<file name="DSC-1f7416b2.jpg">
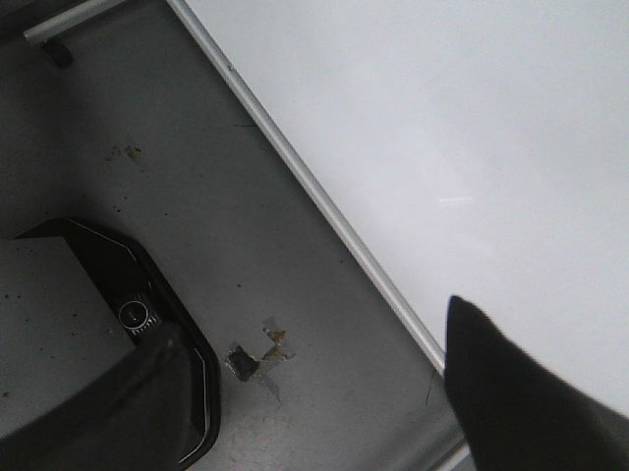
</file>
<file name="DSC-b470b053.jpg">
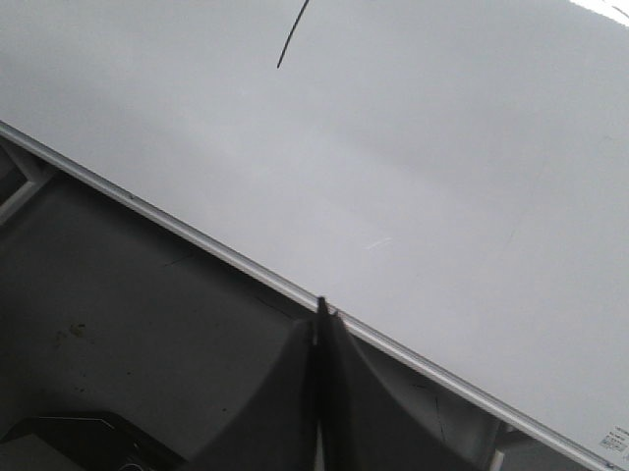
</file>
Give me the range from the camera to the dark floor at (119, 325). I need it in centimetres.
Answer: 118.1
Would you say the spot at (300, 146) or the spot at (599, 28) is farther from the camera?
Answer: spot at (300, 146)
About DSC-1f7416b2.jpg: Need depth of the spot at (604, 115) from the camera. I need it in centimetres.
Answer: 26.8
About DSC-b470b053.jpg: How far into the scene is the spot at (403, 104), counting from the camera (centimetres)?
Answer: 37.4
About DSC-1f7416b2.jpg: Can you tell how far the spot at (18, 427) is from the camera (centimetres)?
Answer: 50.8
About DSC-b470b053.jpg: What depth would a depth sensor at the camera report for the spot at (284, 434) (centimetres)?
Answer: 6.9
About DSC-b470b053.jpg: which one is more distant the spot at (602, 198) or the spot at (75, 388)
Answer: spot at (75, 388)
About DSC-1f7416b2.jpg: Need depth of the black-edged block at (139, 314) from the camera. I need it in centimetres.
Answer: 86.0
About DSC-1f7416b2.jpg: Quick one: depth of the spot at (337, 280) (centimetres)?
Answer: 110.1
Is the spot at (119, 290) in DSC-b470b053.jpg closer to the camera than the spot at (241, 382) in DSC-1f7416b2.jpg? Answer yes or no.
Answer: No.
